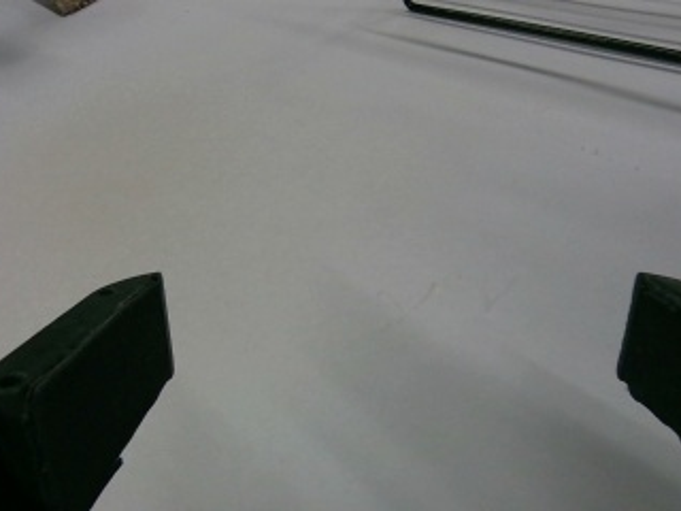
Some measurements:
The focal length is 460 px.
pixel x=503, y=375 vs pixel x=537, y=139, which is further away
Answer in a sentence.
Pixel x=537, y=139, it's more distant.
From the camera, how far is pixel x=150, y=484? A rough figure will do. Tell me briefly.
135 mm from the camera.
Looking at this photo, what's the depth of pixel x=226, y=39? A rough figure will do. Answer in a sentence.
Pixel x=226, y=39 sits about 297 mm away.
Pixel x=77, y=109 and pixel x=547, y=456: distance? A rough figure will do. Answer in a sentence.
It's about 315 mm.
